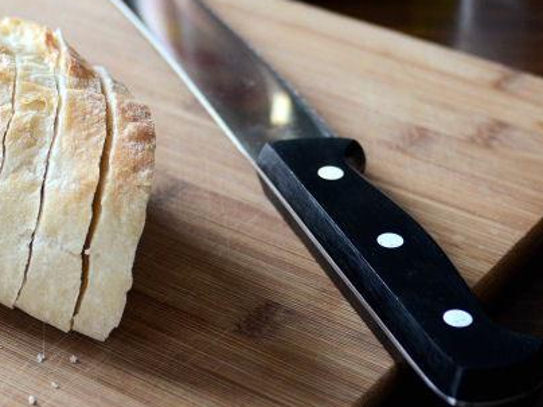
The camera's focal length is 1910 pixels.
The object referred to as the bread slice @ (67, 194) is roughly 8 centimeters long.
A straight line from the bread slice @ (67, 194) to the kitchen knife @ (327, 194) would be 9 centimeters long.
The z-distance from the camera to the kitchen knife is 61 centimeters.
